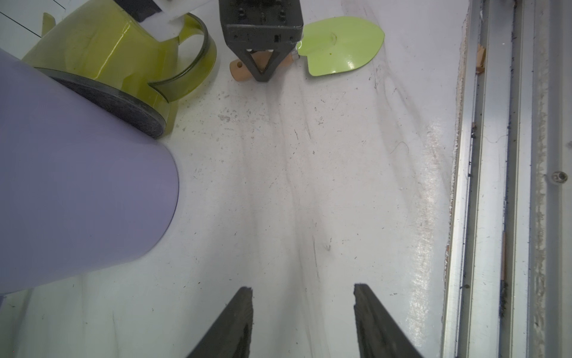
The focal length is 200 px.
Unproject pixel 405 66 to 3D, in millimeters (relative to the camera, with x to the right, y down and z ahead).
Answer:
(125, -119, 226)

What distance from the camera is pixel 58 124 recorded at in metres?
0.14

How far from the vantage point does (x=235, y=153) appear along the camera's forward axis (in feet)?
0.81

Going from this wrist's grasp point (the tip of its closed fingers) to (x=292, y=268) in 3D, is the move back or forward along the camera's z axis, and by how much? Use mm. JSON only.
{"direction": "forward", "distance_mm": 114}

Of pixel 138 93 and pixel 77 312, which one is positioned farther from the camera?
pixel 77 312

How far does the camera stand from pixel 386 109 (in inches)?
8.71

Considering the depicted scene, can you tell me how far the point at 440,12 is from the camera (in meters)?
0.23

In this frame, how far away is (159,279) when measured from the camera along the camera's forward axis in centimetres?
23.7

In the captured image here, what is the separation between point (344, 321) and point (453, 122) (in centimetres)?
21.5

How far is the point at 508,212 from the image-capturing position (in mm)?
183

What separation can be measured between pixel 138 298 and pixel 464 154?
0.39 meters

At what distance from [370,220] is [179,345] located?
0.24m

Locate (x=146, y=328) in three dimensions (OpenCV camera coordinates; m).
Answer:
(-0.170, 0.158, 0.229)

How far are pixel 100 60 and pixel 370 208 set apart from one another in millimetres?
297

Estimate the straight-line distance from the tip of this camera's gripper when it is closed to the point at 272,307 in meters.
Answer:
0.13

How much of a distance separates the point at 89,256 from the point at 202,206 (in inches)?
3.98

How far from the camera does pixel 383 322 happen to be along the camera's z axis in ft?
0.23

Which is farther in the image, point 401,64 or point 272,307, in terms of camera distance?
point 401,64

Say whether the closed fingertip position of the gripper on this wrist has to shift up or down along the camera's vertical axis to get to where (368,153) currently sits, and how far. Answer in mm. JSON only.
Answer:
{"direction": "up", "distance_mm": 77}

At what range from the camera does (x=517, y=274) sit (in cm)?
17.3

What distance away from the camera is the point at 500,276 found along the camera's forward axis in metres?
0.18

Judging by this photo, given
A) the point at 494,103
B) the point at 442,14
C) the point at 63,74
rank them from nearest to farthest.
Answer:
the point at 63,74
the point at 494,103
the point at 442,14

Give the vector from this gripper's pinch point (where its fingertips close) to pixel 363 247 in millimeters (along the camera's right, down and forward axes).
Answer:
(69, 12, 105)

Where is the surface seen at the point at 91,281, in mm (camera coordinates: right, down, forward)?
(-260, 120, 255)

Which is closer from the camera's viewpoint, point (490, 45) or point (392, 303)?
point (392, 303)

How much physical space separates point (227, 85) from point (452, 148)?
271 millimetres

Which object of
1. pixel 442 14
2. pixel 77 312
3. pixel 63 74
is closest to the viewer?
pixel 63 74
